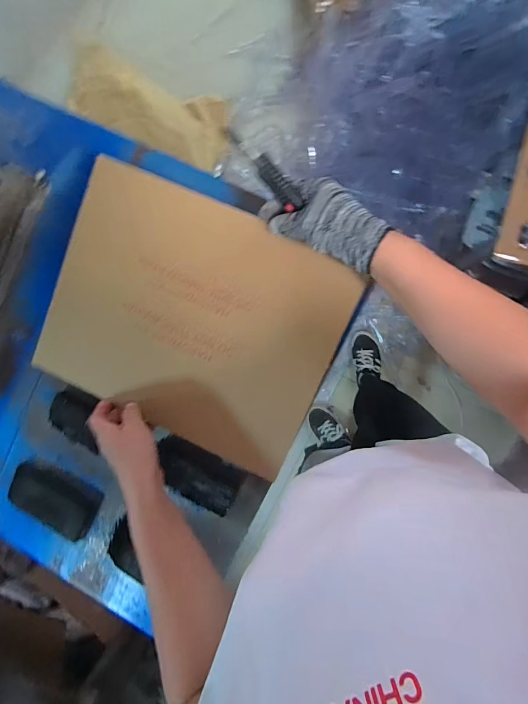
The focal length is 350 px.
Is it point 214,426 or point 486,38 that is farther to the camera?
point 486,38

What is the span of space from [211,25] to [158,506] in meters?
2.045

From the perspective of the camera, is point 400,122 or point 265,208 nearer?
point 265,208

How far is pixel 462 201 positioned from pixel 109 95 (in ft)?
4.838

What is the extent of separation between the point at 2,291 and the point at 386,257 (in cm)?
60.0

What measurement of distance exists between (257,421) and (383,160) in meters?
1.140

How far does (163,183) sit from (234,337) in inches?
8.51

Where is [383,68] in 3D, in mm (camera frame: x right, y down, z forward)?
(365, -867, 1083)

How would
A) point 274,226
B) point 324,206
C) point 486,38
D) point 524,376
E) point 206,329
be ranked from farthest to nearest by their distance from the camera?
point 486,38
point 206,329
point 274,226
point 324,206
point 524,376

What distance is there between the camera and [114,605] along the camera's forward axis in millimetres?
593

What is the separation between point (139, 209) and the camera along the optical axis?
462 mm

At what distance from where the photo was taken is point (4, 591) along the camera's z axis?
1.420 meters

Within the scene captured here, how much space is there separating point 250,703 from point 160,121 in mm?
1796

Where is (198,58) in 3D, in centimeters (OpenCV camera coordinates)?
(-29.0, -129.3, 156.1)

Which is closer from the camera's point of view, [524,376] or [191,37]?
[524,376]

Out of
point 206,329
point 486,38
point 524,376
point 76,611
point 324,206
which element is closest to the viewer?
point 524,376

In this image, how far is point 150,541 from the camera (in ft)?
1.288

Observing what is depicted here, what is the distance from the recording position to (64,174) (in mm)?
579

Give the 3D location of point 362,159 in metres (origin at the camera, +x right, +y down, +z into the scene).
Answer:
(0.343, -0.673, 1.236)

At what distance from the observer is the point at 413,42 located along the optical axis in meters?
1.007

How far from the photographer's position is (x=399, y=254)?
34.8cm

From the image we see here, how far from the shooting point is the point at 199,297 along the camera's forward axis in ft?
1.551

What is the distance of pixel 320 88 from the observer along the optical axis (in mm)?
1213
